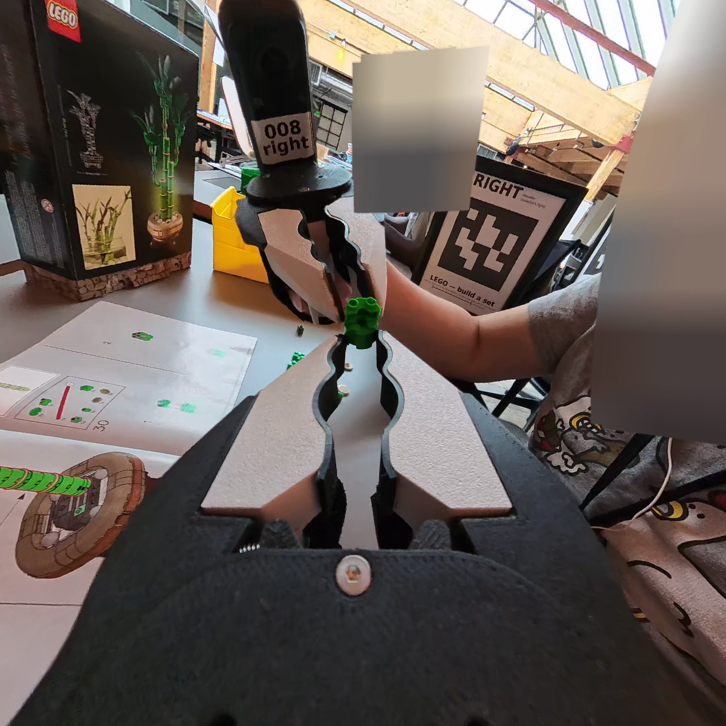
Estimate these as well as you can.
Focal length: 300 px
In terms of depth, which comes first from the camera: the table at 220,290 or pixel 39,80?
pixel 39,80
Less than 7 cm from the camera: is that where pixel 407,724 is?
yes
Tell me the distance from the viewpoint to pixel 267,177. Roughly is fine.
around 22 cm
